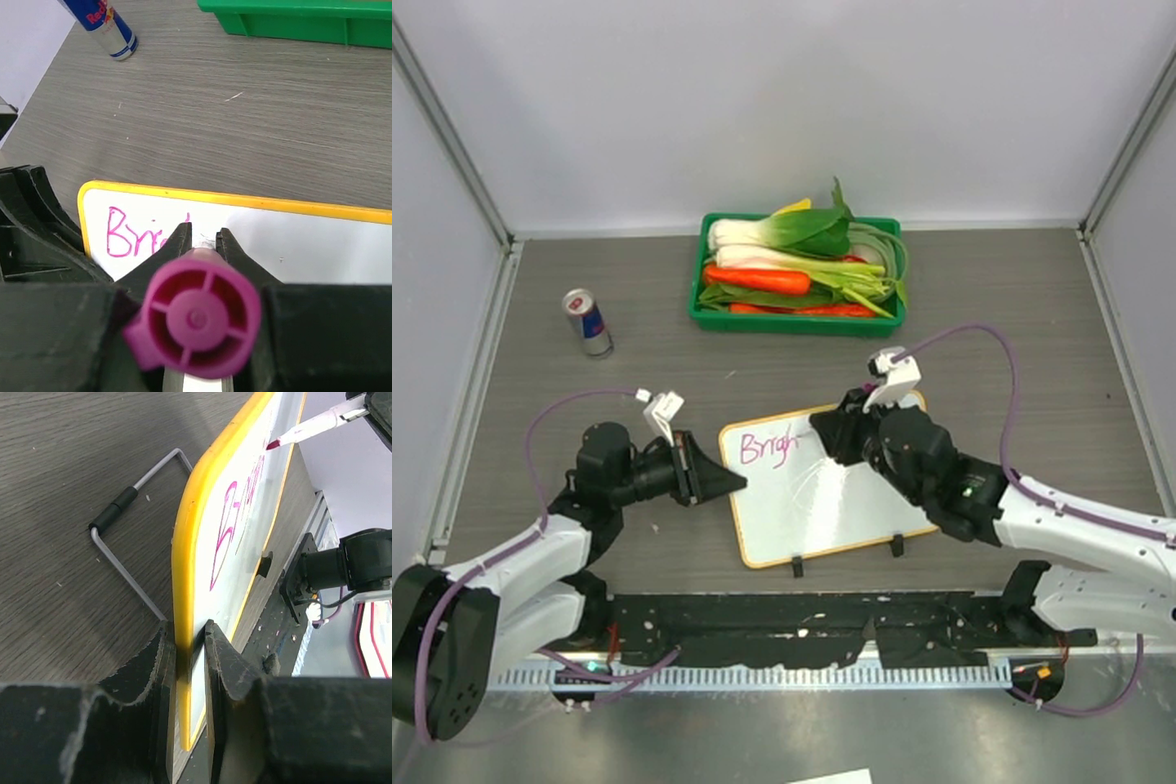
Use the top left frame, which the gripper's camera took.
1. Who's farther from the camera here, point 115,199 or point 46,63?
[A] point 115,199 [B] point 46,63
B
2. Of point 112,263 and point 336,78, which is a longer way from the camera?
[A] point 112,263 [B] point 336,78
B
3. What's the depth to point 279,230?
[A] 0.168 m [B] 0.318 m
A
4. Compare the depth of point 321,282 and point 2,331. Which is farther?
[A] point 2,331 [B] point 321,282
B
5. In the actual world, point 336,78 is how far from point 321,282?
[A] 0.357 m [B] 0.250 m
B
